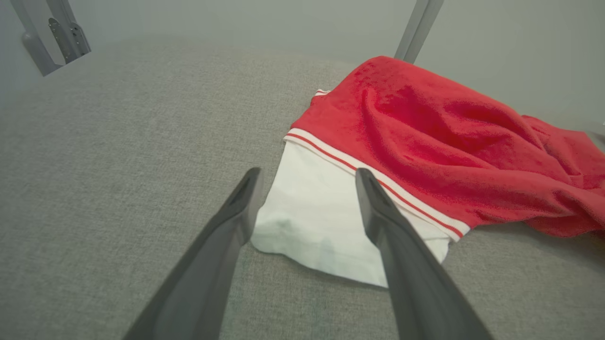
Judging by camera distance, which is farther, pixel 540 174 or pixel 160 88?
pixel 160 88

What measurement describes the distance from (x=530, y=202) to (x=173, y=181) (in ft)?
0.862

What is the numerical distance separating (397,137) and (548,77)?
2.948ft

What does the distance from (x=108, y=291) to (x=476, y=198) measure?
252mm

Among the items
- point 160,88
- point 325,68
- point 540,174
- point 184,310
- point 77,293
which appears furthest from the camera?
point 325,68

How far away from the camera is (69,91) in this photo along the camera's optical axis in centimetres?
23.2

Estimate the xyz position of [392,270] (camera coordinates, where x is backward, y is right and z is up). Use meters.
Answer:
(-0.069, 0.027, -0.033)

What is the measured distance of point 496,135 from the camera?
0.654ft

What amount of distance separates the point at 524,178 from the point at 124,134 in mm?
317

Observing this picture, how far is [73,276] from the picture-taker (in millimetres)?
125

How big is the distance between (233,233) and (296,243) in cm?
8.2

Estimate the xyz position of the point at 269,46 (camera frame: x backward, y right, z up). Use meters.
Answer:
(-0.683, -0.096, 0.346)

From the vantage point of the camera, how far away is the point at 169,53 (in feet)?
1.044

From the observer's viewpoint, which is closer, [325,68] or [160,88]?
[160,88]

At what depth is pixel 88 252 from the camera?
5.24 inches

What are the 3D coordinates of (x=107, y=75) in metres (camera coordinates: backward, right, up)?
(-0.260, -0.227, 0.101)

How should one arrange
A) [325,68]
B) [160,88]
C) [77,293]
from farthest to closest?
[325,68] → [160,88] → [77,293]

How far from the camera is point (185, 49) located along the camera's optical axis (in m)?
0.332

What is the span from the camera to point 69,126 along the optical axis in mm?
195

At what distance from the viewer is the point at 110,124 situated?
0.202 m

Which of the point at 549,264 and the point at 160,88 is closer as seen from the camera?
the point at 549,264

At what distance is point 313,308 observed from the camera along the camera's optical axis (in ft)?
0.441

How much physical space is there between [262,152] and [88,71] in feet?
0.830
